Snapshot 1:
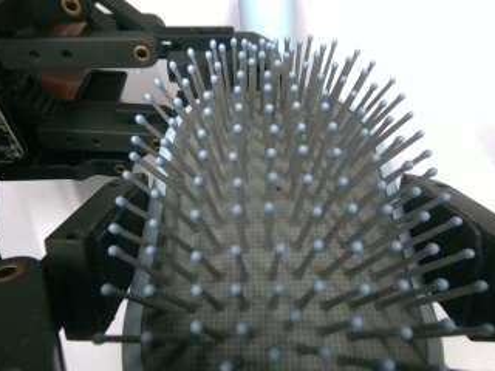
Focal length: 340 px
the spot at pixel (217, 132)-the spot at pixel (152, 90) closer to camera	the spot at pixel (217, 132)
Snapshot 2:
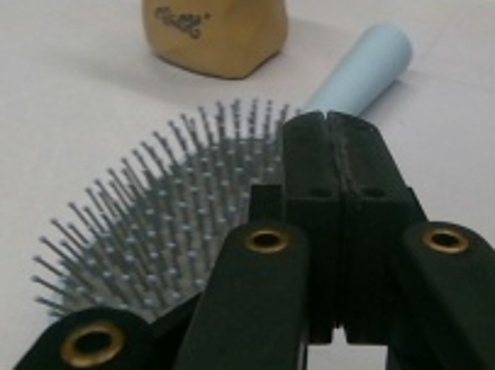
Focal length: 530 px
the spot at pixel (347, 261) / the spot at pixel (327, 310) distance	0.3 inches
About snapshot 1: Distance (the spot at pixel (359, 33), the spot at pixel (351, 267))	6.3 inches
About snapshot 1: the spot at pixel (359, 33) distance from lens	7.5 inches
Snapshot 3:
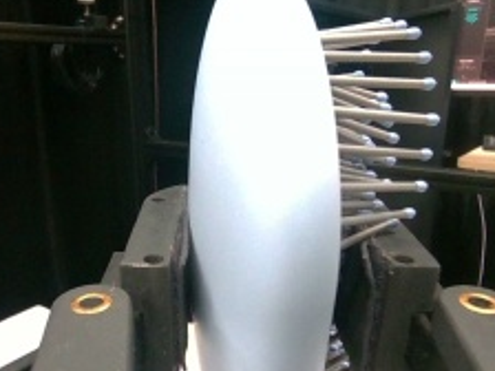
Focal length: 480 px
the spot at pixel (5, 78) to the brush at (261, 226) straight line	51.2 inches
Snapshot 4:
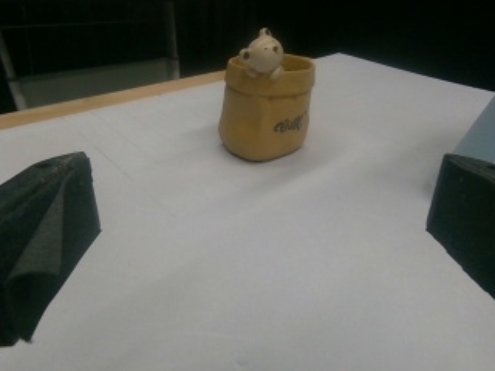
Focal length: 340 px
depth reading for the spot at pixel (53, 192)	2.7 inches
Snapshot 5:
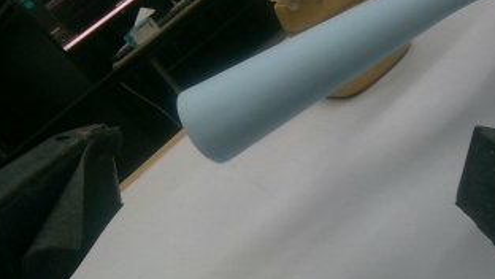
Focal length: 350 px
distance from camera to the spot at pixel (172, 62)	65.2 inches
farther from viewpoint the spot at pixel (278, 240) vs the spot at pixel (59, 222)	the spot at pixel (278, 240)
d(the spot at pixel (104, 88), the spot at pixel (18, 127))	38.3 inches
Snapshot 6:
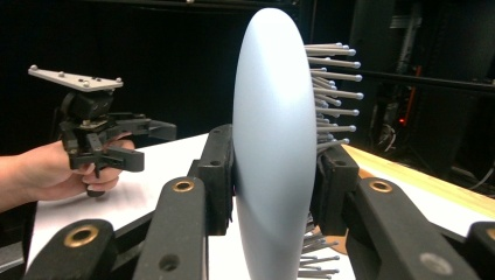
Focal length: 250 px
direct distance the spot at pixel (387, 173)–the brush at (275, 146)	17.9 inches
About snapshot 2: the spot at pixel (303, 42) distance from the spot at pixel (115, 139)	5.4 inches
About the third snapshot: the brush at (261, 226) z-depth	2.7 inches
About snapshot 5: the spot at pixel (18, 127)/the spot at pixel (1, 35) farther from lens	the spot at pixel (18, 127)
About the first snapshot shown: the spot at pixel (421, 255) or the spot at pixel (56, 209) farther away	the spot at pixel (56, 209)
